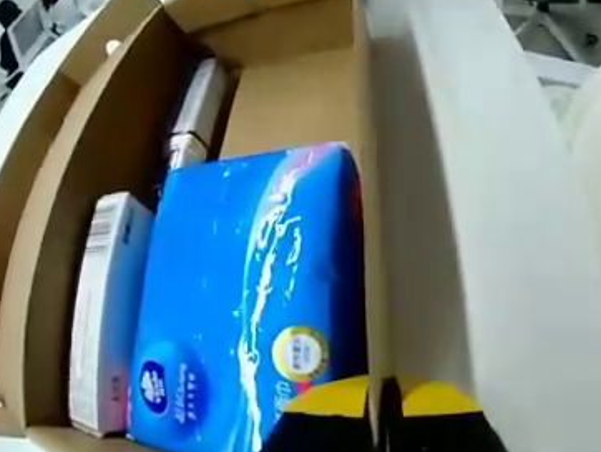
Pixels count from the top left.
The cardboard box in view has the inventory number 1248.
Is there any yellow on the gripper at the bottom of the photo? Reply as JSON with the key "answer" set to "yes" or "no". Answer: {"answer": "yes"}
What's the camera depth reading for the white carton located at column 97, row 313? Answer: Somewhere near 5.5 inches.
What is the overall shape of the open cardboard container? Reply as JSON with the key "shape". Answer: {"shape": "rectangular"}
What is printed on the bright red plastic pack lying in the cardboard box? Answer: The pack is blue, not red.
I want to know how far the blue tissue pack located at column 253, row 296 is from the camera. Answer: Roughly 4.9 inches.
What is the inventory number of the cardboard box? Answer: The cardboard box's inventory number is 1248.
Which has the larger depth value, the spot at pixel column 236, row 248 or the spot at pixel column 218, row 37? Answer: The spot at pixel column 218, row 37 is the farther one.
